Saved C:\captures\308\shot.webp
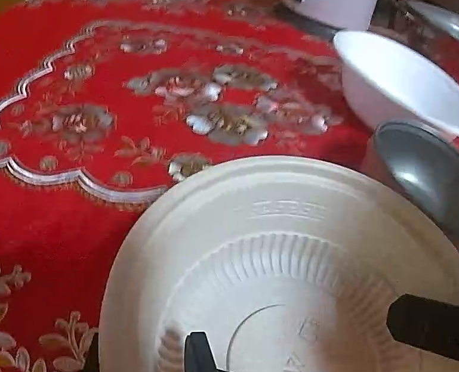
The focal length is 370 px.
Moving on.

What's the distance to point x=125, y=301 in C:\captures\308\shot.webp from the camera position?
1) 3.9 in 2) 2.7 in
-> 1) 3.9 in
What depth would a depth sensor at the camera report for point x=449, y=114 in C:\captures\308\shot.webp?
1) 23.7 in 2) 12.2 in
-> 2) 12.2 in
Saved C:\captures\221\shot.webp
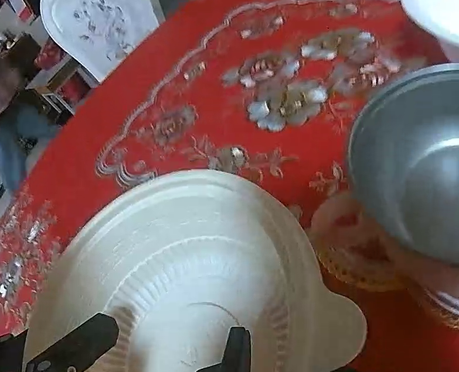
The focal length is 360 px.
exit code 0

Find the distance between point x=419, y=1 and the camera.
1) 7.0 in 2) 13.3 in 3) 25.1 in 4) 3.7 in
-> 1) 7.0 in
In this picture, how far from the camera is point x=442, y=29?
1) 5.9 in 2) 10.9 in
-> 1) 5.9 in
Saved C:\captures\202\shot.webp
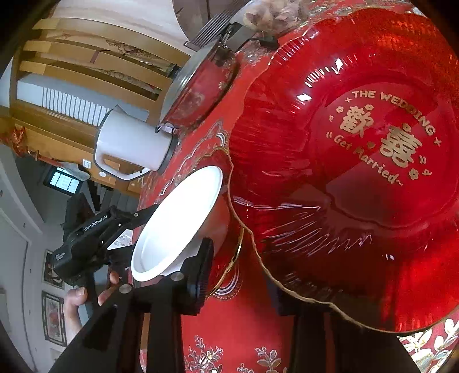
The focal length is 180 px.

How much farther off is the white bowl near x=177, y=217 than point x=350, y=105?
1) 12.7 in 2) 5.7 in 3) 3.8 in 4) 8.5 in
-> 3) 3.8 in
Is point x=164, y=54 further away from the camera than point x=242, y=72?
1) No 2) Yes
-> 2) Yes
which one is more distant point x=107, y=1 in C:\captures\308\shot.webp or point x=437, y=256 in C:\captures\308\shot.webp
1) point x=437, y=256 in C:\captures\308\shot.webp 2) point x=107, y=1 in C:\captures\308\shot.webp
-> 2) point x=107, y=1 in C:\captures\308\shot.webp
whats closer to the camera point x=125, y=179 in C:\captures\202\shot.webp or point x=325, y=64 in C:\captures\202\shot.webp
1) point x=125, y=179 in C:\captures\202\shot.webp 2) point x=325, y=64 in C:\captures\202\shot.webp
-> 2) point x=325, y=64 in C:\captures\202\shot.webp
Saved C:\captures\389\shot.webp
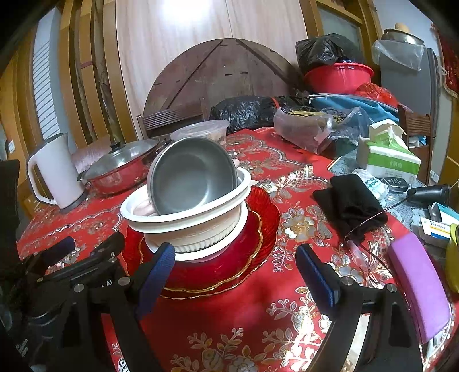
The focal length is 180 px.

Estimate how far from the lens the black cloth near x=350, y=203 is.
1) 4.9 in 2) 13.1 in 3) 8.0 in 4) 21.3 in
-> 3) 8.0 in
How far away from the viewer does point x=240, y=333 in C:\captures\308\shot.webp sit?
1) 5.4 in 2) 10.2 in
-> 1) 5.4 in
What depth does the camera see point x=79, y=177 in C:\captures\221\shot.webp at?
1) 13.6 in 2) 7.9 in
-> 1) 13.6 in
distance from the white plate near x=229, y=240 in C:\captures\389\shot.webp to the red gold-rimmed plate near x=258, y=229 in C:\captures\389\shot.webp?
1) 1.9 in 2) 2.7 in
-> 1) 1.9 in
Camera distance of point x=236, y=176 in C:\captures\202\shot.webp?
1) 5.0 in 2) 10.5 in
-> 1) 5.0 in
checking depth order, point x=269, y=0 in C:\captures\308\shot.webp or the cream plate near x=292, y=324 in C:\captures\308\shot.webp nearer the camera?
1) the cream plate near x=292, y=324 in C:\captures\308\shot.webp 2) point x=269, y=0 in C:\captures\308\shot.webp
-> 1) the cream plate near x=292, y=324 in C:\captures\308\shot.webp
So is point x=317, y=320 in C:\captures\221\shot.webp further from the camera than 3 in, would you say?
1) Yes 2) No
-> 1) Yes
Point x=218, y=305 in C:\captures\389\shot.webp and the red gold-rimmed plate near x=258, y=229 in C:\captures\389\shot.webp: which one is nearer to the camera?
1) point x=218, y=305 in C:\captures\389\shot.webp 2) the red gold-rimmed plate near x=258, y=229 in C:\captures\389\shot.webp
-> 1) point x=218, y=305 in C:\captures\389\shot.webp
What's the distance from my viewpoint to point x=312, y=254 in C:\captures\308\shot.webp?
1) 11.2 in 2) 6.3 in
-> 2) 6.3 in
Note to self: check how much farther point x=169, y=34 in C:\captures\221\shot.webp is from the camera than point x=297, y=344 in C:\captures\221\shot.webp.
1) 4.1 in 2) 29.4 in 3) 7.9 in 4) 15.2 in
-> 4) 15.2 in
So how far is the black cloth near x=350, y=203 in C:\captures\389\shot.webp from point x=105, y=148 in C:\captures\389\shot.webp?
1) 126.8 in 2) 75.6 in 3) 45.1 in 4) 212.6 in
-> 3) 45.1 in
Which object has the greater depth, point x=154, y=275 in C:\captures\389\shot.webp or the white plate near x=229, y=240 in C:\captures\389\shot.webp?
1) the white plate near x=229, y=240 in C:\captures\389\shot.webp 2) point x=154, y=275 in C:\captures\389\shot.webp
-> 1) the white plate near x=229, y=240 in C:\captures\389\shot.webp
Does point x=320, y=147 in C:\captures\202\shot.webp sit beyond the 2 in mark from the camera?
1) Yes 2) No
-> 1) Yes
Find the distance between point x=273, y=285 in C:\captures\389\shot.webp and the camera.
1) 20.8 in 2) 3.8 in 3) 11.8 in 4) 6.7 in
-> 4) 6.7 in
